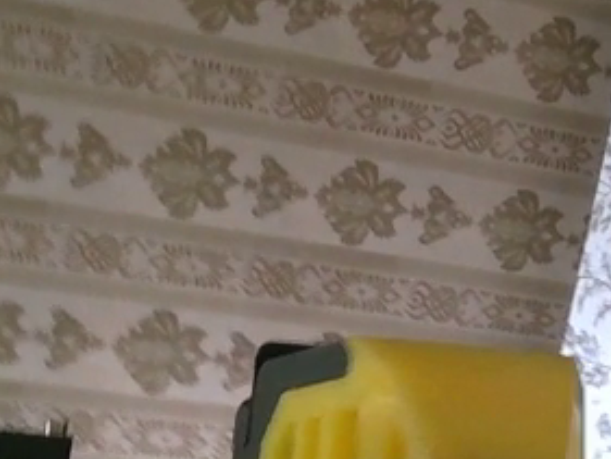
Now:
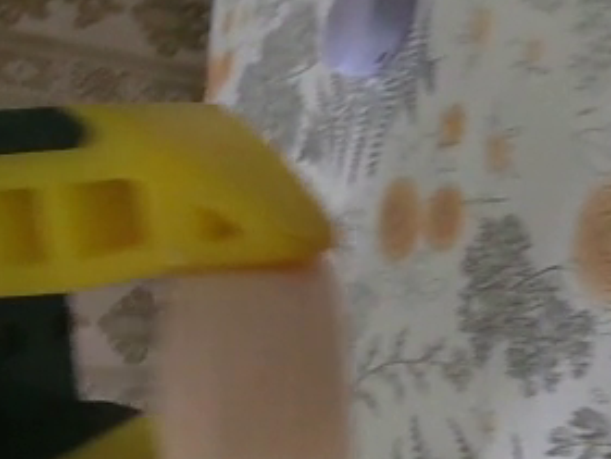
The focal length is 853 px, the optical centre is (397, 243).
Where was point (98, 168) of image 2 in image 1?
moved
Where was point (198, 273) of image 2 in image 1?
moved
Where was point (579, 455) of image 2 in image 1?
out of view
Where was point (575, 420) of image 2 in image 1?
out of view
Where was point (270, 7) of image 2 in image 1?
out of view
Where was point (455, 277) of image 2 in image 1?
out of view
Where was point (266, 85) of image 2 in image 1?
out of view
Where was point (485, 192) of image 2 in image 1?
out of view
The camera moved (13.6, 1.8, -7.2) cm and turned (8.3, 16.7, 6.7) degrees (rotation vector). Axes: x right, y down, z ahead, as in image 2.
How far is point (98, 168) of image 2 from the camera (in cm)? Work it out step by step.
Match in image 1: it moved, so can't triangulate
Depth: about 11.5 cm
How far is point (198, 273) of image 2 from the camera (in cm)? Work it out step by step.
Match in image 1: it moved, so can't triangulate
Depth: about 11.7 cm
